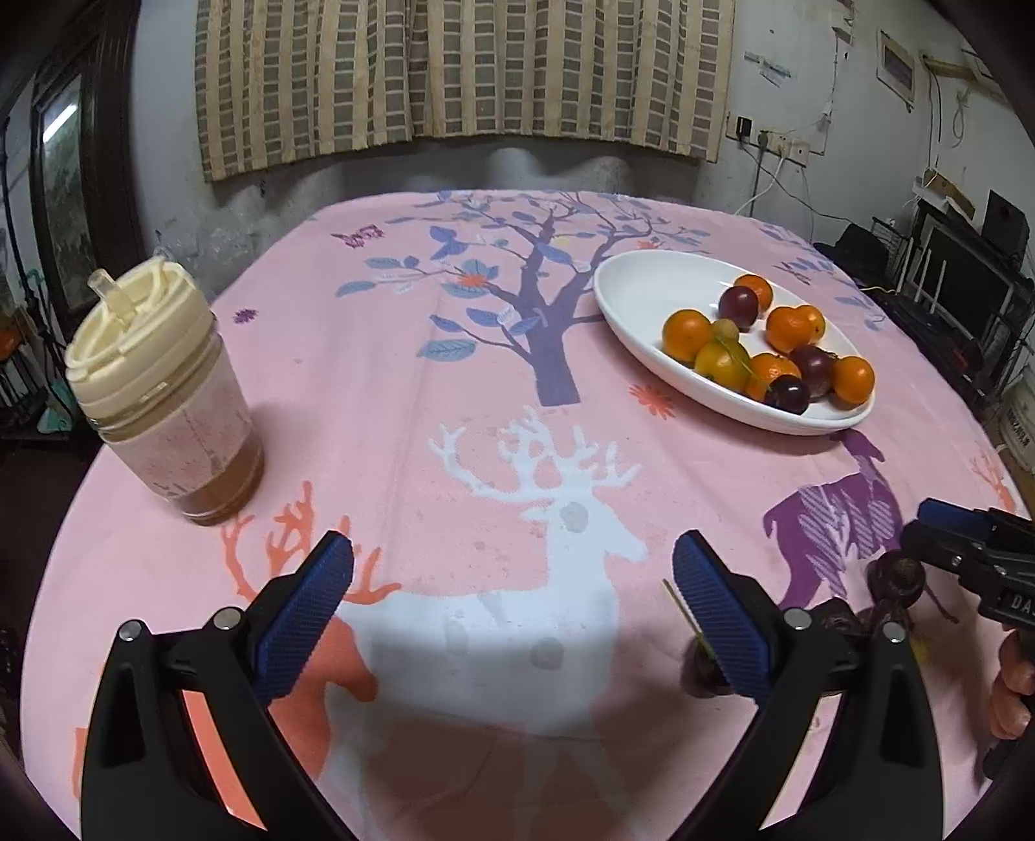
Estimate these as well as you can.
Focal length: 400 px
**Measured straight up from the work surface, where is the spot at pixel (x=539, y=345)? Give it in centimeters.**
~0.0 centimeters

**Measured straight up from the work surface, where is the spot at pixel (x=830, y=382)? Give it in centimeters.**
~2.8 centimeters

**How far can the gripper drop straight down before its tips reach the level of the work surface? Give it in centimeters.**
~4.1 centimeters

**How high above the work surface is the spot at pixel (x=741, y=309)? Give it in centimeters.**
~2.3 centimeters

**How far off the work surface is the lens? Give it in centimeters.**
~16.0 centimeters

